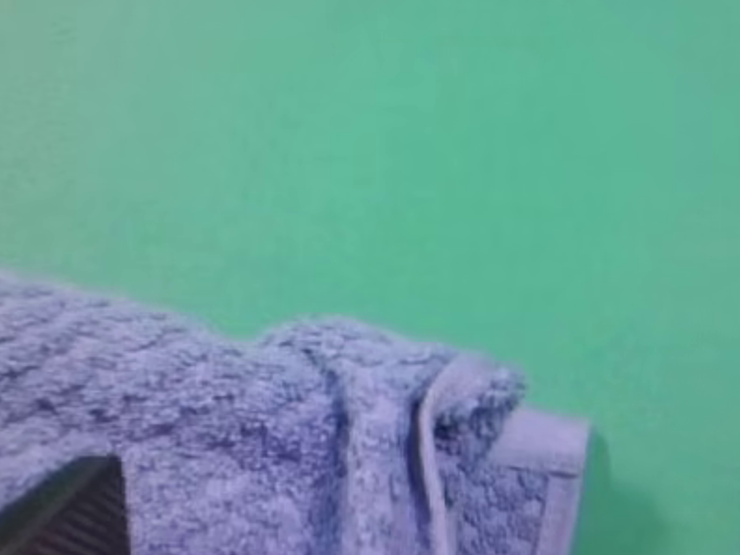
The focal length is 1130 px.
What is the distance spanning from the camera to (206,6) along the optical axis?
34.2 centimetres

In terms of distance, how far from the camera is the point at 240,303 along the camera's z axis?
0.313 meters

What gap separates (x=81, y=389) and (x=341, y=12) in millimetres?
135

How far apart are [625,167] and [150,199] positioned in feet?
0.447

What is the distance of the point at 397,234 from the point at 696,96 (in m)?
0.099

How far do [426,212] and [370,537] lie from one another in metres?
0.099

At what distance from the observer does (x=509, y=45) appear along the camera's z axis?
34.0cm

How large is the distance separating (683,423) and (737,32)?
4.78 inches

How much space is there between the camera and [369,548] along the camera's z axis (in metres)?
0.270

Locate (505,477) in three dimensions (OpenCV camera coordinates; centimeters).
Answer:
(3.3, 4.9, 27.8)

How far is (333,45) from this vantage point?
33.9 cm

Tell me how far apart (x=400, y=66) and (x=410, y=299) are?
7.2cm

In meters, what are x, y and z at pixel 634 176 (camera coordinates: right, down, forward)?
(0.077, -0.029, 0.329)

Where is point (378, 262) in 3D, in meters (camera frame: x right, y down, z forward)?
(0.002, -0.004, 0.320)

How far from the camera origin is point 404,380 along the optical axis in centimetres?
28.1

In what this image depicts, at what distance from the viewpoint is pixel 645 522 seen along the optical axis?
30.1 centimetres

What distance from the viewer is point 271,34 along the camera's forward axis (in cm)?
34.0

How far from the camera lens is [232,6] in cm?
34.2
